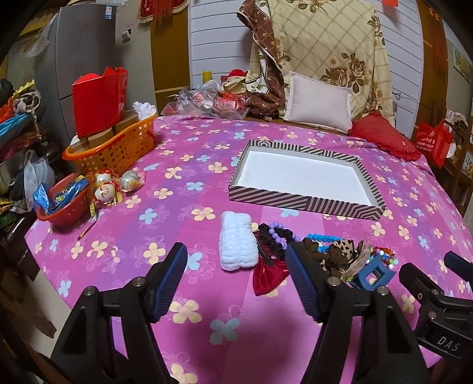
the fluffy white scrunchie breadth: 49 mm
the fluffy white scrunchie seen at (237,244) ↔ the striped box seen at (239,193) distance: 131 mm
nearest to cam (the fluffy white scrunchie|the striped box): the fluffy white scrunchie
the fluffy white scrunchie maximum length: 75 mm
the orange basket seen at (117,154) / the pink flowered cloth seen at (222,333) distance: 471 mm
